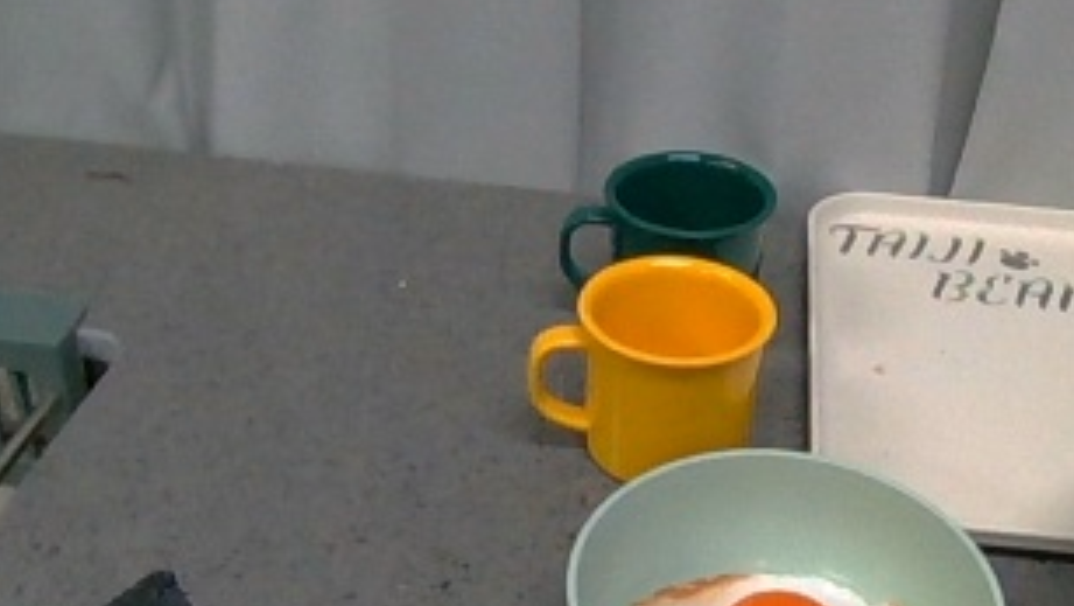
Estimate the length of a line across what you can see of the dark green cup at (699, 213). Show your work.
Real size ≈ 9.4 cm
Edges: (565, 222), (775, 209)
Size in pixels = sqrt((775 - 565)^2 + (222 - 209)^2) = 210 px
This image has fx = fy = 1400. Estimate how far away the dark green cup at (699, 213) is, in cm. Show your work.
Distance from the camera = focal length * real size / size in pixels = 1400 * 9.4 / 210 = 62.7 cm
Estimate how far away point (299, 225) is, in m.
0.723
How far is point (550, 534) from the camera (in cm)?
52.9
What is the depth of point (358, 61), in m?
0.741
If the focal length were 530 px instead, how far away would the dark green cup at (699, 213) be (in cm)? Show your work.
Distance from the camera = focal length * real size / size in pixels = 530 * 9.4 / 210 = 23.7 cm
